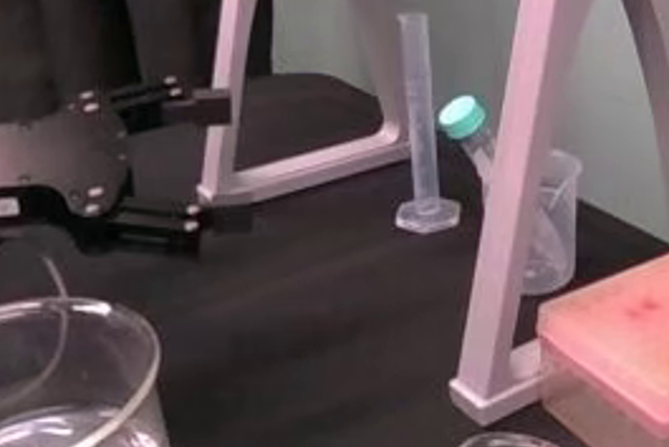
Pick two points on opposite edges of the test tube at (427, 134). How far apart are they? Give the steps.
Real size ≈ 12.8 cm
Edge pixels: (427, 26), (427, 233)
Size in pixels = 233 - 26 = 207 px
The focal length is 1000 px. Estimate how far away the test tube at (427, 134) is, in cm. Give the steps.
Distance = focal length * real size / size in pixels = 1000 * 12.8 / 207 = 61.8 cm
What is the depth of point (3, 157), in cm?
43.1
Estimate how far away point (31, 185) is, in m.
0.42
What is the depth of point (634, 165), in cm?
99.0
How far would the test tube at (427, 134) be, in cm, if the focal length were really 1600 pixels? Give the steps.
Distance = focal length * real size / size in pixels = 1600 * 12.8 / 207 = 98.9 cm
